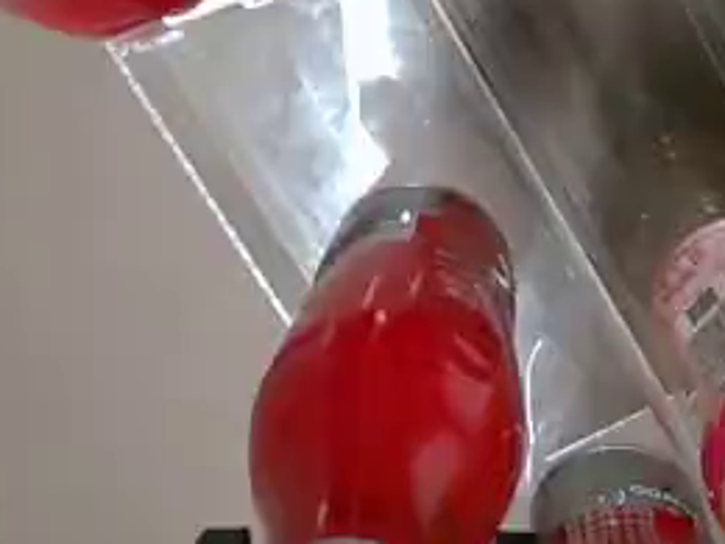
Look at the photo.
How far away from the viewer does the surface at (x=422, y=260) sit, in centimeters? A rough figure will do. 22
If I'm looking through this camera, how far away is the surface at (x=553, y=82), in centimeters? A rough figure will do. 43
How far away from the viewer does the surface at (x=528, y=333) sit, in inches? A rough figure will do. 12
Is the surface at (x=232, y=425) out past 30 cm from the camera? Yes
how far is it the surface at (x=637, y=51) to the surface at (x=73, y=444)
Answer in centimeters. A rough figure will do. 31
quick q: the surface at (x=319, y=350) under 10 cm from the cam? No
